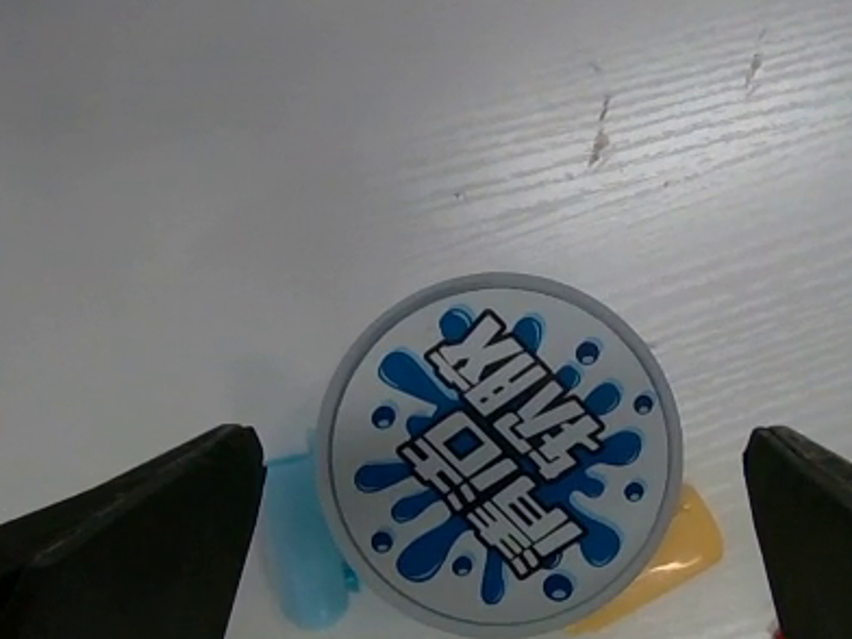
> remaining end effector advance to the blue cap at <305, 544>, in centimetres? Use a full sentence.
In the pointing direction, the distance still to close between the jaws and the blue cap at <305, 544> is 0.7 centimetres.
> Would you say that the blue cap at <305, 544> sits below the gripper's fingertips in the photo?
Yes.
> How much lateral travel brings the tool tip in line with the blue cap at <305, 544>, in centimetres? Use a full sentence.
In the left-right direction, the blue cap at <305, 544> is displaced from the claw by 4.7 centimetres to the left.
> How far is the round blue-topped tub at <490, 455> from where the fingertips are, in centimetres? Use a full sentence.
Measured at the fingertips, my distance to the round blue-topped tub at <490, 455> is 0.5 centimetres.
